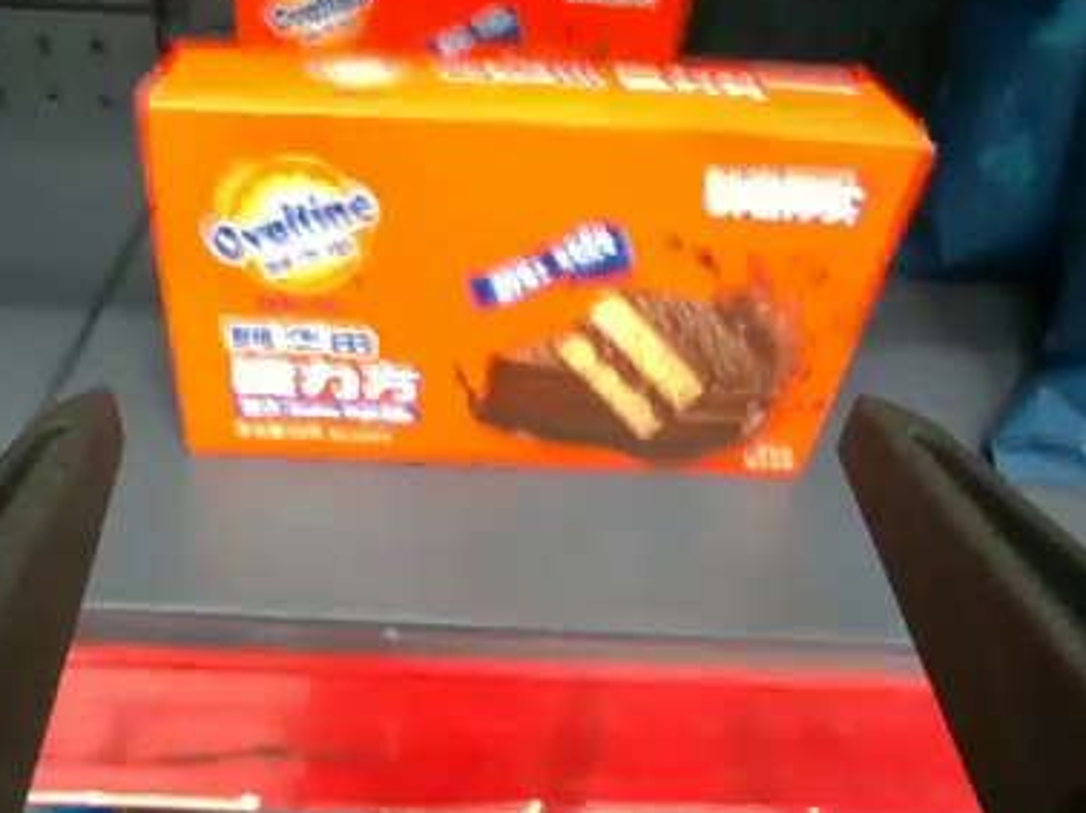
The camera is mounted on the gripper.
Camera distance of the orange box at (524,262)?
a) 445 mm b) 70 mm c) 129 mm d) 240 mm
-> d)
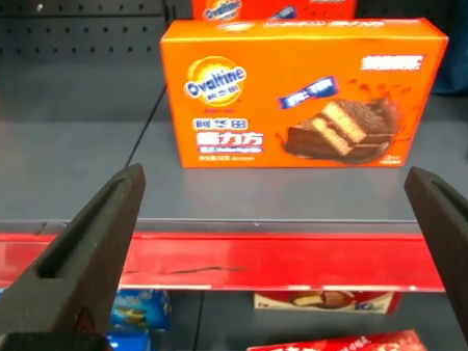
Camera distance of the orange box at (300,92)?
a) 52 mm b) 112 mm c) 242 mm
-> c)
